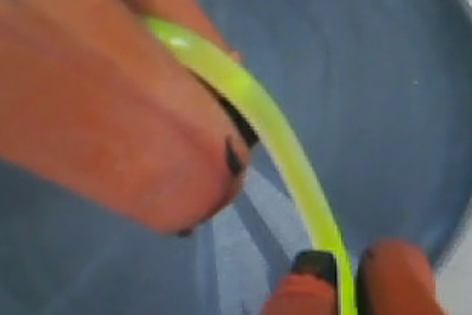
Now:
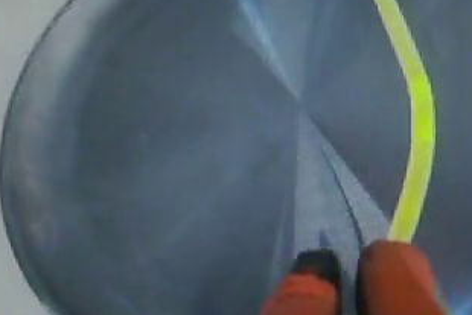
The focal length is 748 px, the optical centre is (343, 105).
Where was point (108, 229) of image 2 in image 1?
[17, 272]
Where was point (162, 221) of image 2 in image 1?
[71, 257]
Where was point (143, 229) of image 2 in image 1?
[53, 267]
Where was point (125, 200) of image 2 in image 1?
[32, 241]
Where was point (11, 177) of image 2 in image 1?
out of view
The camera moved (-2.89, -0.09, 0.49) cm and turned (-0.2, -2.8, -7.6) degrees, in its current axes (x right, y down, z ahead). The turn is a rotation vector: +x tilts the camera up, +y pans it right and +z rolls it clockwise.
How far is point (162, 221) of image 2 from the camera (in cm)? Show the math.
Same point in image 1: (71, 257)
Lens distortion: small
With the camera's turn undone = (71, 257) rotated by (0.2, 2.8, 7.6) degrees = (95, 217)
Parallax in x = 95 - 162 = -67 px
Pixels from centre = 95 - 343 = -248 px
Depth = (focal length × move right - pixels from centre × move ahead) / parallax = (748 × (-2.89) - (-248) × 0.49) / (-67) = (-2161.72 - (-121.52)) / (-67) = -2040.2 / (-67) = 30.5 cm
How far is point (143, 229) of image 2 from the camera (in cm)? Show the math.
Same point in image 1: (53, 267)
Lens distortion: small
With the camera's turn undone = (53, 267) rotated by (0.2, 2.8, 7.6) degrees = (76, 225)
Parallax in x = 76 - 143 = -67 px
Pixels from centre = 76 - 343 = -267 px
Depth = (focal length × move right - pixels from centre × move ahead) / parallax = (748 × (-2.89) - (-267) × 0.49) / (-67) = (-2161.72 - (-130.83)) / (-67) = -2030.89 / (-67) = 30.3 cm
